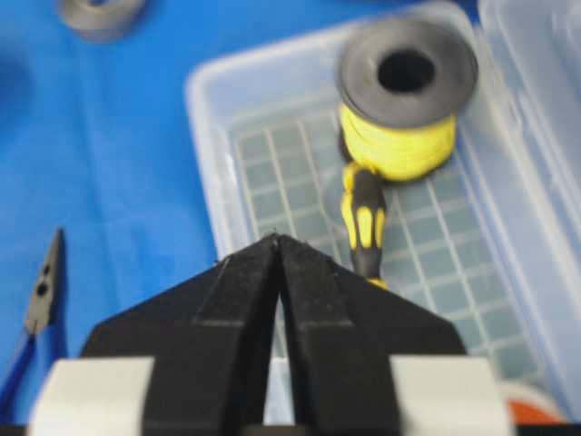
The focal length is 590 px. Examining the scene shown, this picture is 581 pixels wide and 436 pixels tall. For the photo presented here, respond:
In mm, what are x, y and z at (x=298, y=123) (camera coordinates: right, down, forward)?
(8, -73, 420)

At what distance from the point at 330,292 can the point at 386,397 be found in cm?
3.2

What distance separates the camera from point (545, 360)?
0.342 metres

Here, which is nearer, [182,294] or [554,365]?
[182,294]

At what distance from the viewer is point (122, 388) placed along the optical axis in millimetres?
77

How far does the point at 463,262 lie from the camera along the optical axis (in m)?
0.369

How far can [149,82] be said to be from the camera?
45.5 centimetres

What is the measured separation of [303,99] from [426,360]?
359mm

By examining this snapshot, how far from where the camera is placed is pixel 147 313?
0.312ft

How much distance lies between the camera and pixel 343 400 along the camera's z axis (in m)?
0.078

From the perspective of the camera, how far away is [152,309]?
9.8 cm

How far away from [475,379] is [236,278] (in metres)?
0.053

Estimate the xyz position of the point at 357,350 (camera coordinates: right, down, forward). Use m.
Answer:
(0.010, 0.017, 0.082)

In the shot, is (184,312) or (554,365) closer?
(184,312)

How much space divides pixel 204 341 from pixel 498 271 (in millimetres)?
312

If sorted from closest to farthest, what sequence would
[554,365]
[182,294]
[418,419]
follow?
[418,419], [182,294], [554,365]

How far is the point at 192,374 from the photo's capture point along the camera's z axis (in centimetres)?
8.0
